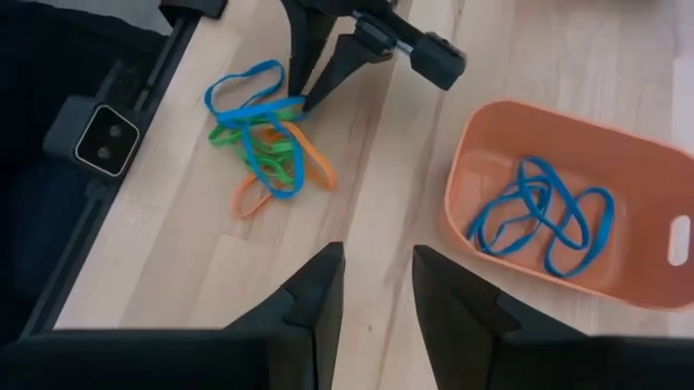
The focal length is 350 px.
Would you say the point at <530, 30> is behind the point at <39, 311>, depth-wise, from the camera's view? (Y/N)
Answer: Y
Tell me how far it is between the point at <397, 147> and the point at <39, 311>. No need to be exact.
Answer: 289 millimetres
Could you check which is nearer to the camera, the point at <529, 111> or the point at <397, 147>?
Answer: the point at <529, 111>
Along the viewing direction, how far away is the point at <578, 23>? No need to be exact.
Answer: 315 millimetres
I'd like the distance from the camera to the point at <433, 106>. No need to be exact.
Answer: 292 millimetres
Is the camera more than 590 millimetres away from the point at <424, 172>? (Y/N)
Answer: N
